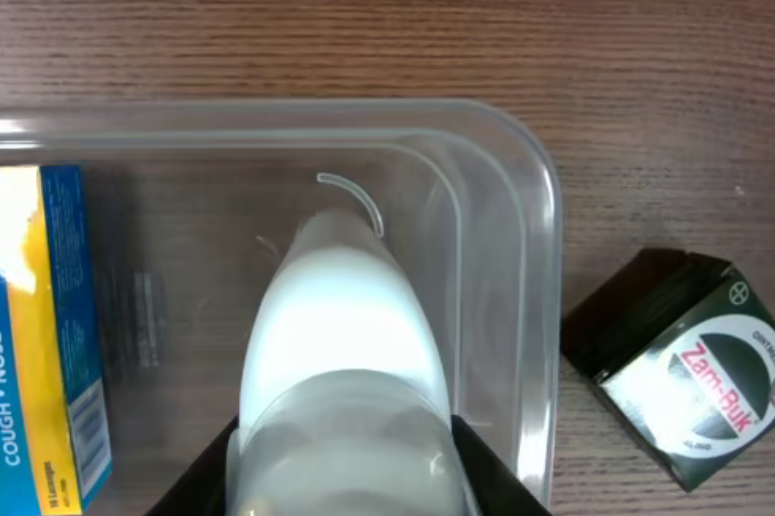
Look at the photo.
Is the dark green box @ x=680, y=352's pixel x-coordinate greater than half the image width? yes
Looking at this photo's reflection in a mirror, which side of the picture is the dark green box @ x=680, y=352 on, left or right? left
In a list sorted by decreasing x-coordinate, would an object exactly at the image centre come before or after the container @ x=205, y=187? before
